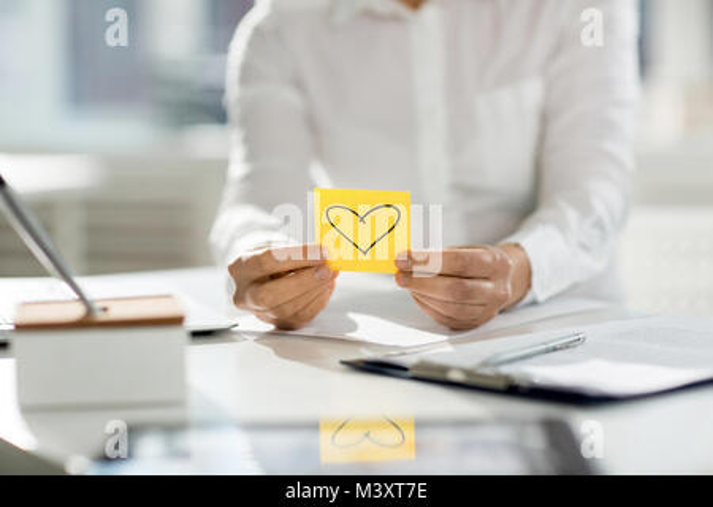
Query: Camera-to-pen @ (534, 350) range?
(A) 70 centimeters
(B) 28 centimeters
(C) 44 centimeters
(D) 110 centimeters
Result: D
